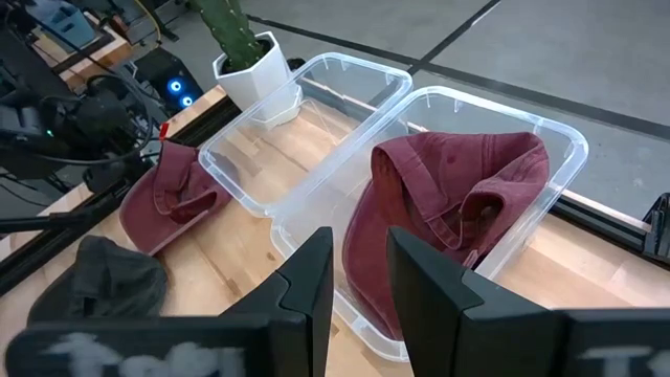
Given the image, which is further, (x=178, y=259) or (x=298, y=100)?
(x=298, y=100)

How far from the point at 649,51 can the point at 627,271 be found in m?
1.879

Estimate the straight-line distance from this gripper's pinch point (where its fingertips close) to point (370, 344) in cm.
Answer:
16.8

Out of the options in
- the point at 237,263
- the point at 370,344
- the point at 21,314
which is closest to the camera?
the point at 370,344

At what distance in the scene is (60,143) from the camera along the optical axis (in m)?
0.404

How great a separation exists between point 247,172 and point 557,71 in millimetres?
1773

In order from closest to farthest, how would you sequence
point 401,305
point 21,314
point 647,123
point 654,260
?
point 401,305 → point 654,260 → point 21,314 → point 647,123

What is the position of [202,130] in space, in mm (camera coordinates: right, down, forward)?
(-291, -128, 755)

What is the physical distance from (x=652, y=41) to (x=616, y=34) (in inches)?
6.46

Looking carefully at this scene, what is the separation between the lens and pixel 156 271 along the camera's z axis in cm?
52.2

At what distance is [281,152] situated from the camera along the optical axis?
0.641 metres

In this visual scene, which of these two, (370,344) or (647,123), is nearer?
(370,344)

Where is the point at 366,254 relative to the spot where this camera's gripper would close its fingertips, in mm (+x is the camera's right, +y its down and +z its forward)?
(27, 57, 276)

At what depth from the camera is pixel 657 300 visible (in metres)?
0.322

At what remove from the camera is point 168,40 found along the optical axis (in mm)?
3917

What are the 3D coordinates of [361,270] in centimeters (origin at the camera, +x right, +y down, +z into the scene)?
(3.3, 9.5, 39.3)

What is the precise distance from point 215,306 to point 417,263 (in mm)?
459

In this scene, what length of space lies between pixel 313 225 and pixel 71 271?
0.424 meters

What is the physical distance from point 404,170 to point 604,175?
53.30 inches

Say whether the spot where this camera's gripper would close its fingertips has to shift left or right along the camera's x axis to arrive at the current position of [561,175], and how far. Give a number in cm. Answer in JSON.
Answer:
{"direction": "right", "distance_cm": 17.2}

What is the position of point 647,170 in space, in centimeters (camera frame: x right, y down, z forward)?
(117.1, -6.6, 125.4)

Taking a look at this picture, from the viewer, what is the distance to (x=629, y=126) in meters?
1.390

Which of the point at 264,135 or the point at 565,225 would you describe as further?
the point at 264,135

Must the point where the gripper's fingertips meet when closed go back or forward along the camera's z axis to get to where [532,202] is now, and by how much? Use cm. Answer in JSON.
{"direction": "forward", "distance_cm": 15.2}

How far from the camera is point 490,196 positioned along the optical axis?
270 millimetres

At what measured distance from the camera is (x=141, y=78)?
207.3 centimetres

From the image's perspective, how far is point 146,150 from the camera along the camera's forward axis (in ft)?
2.459
